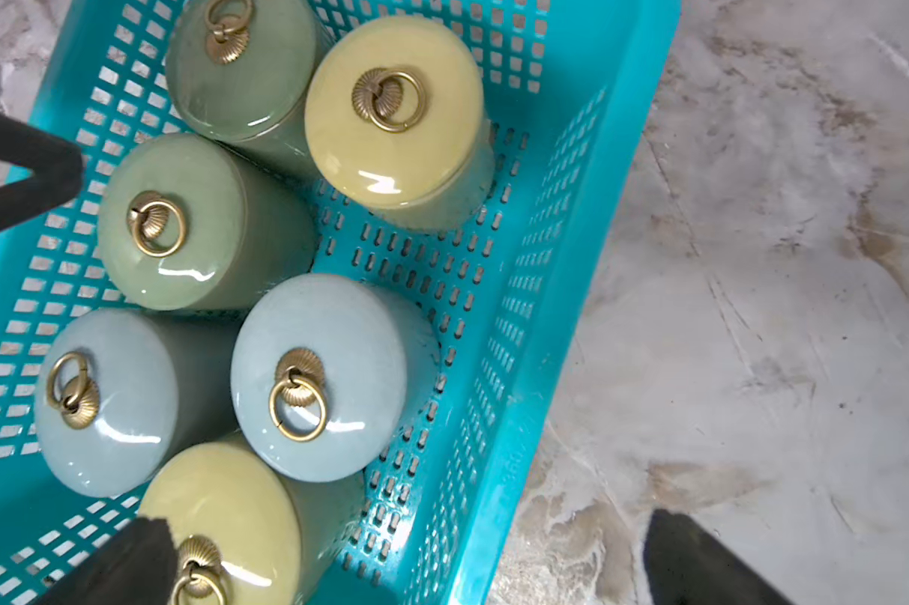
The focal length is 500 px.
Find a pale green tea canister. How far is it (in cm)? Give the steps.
Position in the image: (205, 230)
Edges: (98, 222), (312, 222)
Span in pixels = 312 - 98 = 214 px
Real span: about 10.6 cm
Distance = focal length * real span / span in pixels = 500 * 10.6 / 214 = 24.8 cm
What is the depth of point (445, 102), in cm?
20.4
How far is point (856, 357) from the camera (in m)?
0.240
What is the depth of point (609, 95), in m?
0.178
